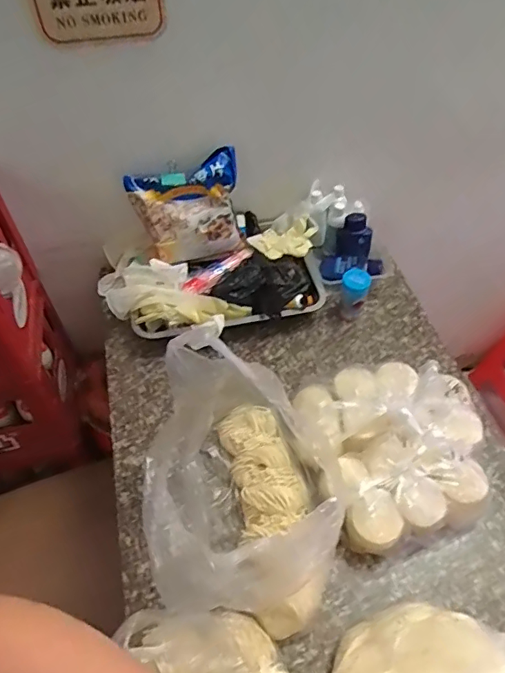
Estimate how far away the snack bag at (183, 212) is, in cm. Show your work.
Endpoints: (125, 191), (236, 158)
True span ≈ 21.2 cm
Span in the image = sqrt((236 - 125)^2 + (191 - 158)^2) = 116 px
Focal length ≈ 500 px
Distance from the camera = focal length * true span / span in the image = 500 * 21.2 / 116 = 91.4 cm
